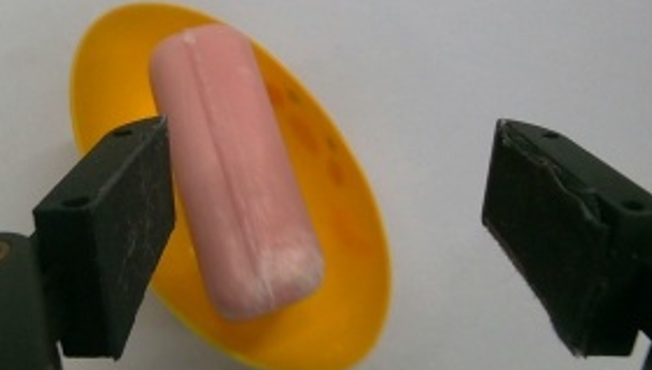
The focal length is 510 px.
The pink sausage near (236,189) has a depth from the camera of 12.8 centimetres.
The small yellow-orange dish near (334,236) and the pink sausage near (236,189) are 5.0 centimetres apart.
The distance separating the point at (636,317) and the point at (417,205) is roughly 14.1 centimetres.
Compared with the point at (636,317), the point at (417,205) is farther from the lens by 14.1 centimetres.
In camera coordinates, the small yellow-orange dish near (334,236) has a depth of 16.8 centimetres.
